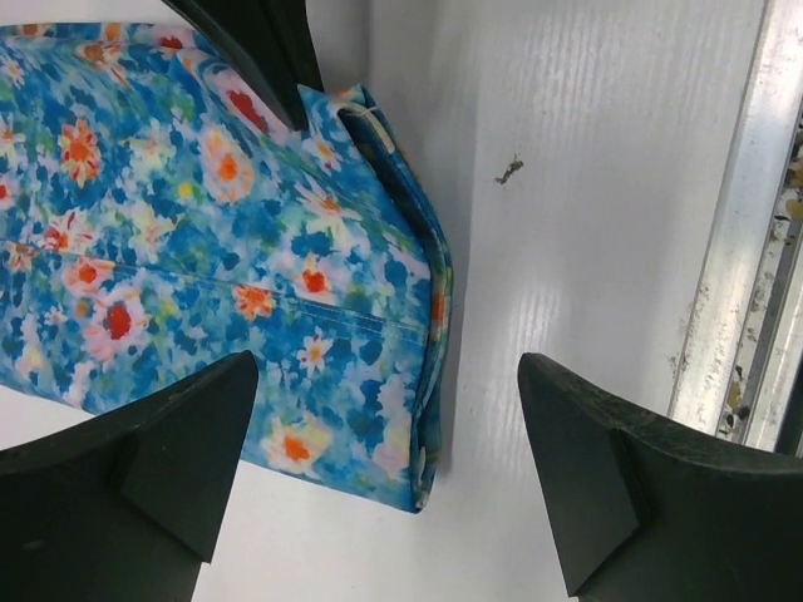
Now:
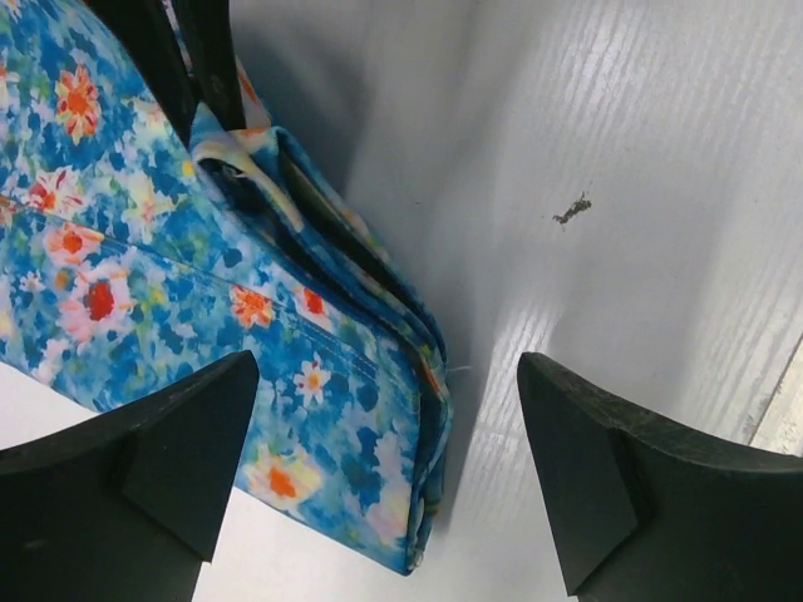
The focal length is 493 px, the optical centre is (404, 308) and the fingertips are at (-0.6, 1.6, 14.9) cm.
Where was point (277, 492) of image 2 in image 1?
[293, 457]
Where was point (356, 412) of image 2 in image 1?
[359, 369]
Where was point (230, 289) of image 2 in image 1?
[232, 288]
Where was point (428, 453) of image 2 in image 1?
[423, 388]
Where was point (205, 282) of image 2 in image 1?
[209, 287]
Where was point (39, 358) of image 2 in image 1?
[69, 381]
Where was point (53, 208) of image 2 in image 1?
[67, 247]
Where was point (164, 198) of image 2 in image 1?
[165, 220]
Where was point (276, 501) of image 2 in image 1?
[293, 466]
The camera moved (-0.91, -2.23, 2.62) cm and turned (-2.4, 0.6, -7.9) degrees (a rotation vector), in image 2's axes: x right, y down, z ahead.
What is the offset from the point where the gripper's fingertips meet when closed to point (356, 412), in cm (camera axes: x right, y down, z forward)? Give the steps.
In image 1: (359, 369)
Lens distortion: small
With the camera's turn undone = (359, 369) rotated by (2.4, -0.6, 7.9) degrees = (347, 341)
Shift in y = 341 - 412 = -71 px
Pixels from centre = 341 - 308 = 33 px
Depth = (focal length × move down - pixels from centre × move ahead) / shift = (493 × (-2.23) - 33 × 2.62) / (-71) = (-1099.39 - 86.46) / (-71) = -1185.85 / (-71) = 16.7 cm
Right of the camera = (x - centre x) × depth / focal length = (356 - 404) × 16.7 / 493 = -1.6 cm
Down from the camera = (y - centre y) × depth / focal length = (412 - 308) × 16.7 / 493 = 3.5 cm
Offset = (right, down, depth) - fingertips = (-1.6, 3.5, 16.7) - (-0.6, 1.6, 14.9) = (-1.0, 1.9, 1.8) cm
Between the fingers? no
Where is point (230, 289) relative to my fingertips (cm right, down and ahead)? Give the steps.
In image 1: (232, 288)
Lens distortion: small
With the camera's turn undone = (232, 288) rotated by (2.4, -0.6, 7.9) degrees = (231, 243)
Shift in y = 243 - 289 = -46 px
Pixels from centre = 243 - 308 = -65 px
Depth = (focal length × move down - pixels from centre × move ahead) / shift = (493 × (-2.23) - (-65) × 2.62) / (-46) = (-1099.39 - (-170.3)) / (-46) = -929.09 / (-46) = 20.2 cm
Right of the camera = (x - centre x) × depth / focal length = (230 - 404) × 20.2 / 493 = -7.1 cm
Down from the camera = (y - centre y) × depth / focal length = (289 - 308) × 20.2 / 493 = -0.8 cm
Offset = (right, down, depth) - fingertips = (-7.1, -0.8, 20.2) - (-0.6, 1.6, 14.9) = (-6.5, -2.4, 5.3) cm
Between the fingers? no
